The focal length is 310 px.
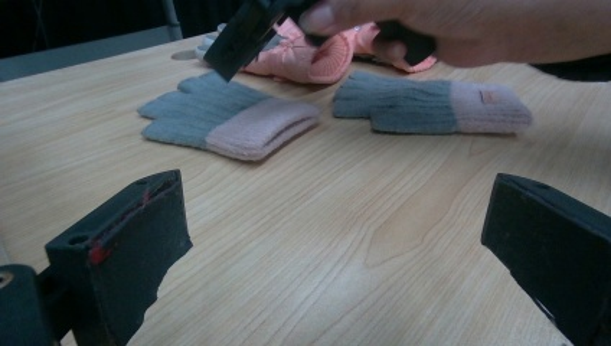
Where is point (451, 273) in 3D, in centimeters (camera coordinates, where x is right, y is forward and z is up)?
(6.9, 14.8, -4.7)

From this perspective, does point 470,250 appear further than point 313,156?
No

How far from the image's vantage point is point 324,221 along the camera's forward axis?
17.7 cm

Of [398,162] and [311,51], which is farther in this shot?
[311,51]

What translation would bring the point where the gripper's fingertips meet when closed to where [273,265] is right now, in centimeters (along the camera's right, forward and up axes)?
(-2.6, 4.0, -3.8)

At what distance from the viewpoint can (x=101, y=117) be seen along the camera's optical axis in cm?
29.1

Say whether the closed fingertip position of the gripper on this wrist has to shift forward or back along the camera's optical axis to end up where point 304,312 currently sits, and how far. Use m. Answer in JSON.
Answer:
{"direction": "forward", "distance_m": 0.021}

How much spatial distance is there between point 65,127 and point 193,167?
0.499 feet

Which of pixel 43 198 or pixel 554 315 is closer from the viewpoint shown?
pixel 554 315

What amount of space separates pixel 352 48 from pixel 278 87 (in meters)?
0.10

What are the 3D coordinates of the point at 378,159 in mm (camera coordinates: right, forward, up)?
(52, 223, 10)

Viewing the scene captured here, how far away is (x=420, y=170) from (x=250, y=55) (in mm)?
140

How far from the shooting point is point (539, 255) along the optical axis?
0.07m

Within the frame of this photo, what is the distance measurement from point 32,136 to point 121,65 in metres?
0.18

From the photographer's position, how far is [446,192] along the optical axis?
0.19 metres

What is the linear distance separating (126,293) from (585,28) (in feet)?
0.76

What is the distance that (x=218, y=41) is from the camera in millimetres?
209

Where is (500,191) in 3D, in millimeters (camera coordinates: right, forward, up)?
(53, 85, -5)

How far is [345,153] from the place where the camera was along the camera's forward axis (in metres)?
0.23

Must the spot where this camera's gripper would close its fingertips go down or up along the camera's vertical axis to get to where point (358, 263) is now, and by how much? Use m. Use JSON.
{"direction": "down", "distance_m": 0.037}

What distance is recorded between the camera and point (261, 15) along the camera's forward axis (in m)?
0.19

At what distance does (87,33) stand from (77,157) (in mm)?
1481

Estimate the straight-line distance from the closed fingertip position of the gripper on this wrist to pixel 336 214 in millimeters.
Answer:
70

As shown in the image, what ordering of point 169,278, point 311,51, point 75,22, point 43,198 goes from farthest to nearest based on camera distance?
point 75,22, point 311,51, point 43,198, point 169,278

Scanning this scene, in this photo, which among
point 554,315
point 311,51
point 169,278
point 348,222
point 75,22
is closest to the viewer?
point 554,315

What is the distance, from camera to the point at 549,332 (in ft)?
0.41

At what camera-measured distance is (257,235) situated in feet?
0.56
